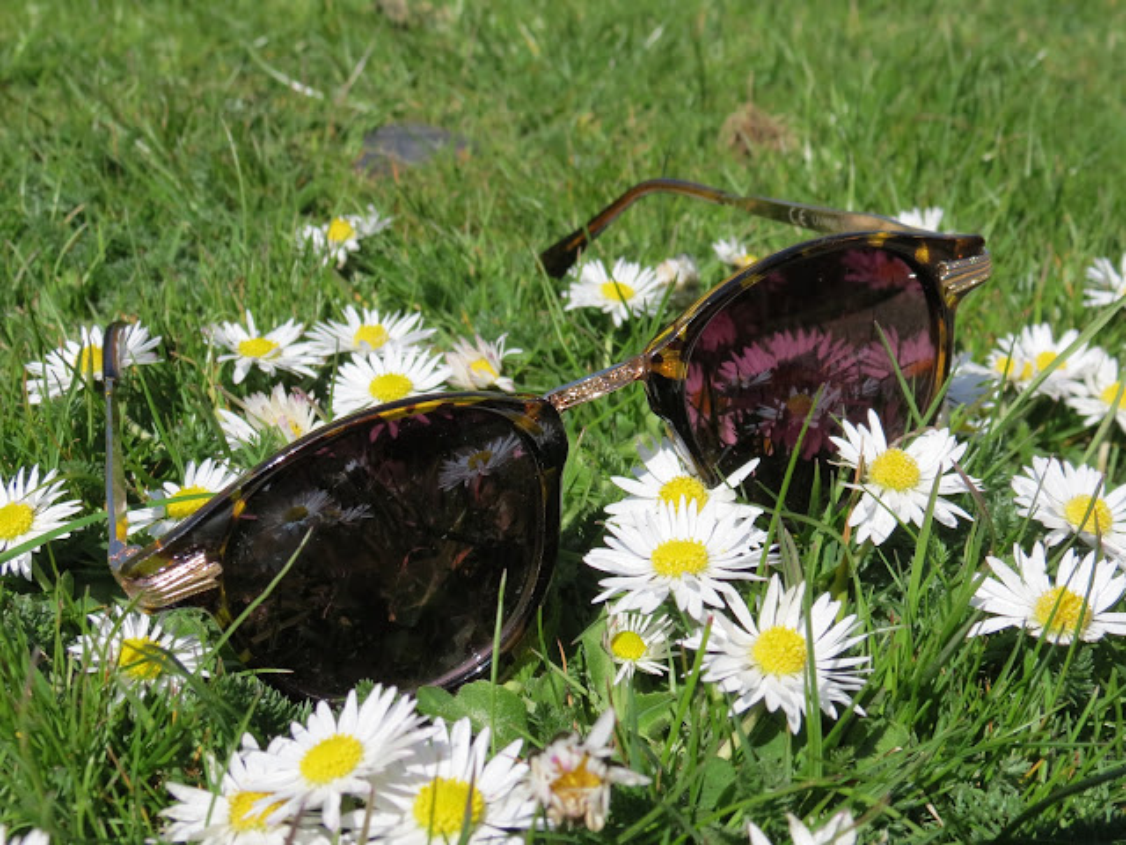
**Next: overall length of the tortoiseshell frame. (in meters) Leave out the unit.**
0.139

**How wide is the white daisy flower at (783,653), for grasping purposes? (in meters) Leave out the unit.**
0.024

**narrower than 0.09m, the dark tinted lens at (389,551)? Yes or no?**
Yes

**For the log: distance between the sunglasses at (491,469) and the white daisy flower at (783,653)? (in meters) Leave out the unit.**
0.051

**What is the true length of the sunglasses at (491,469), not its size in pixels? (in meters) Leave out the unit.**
0.130

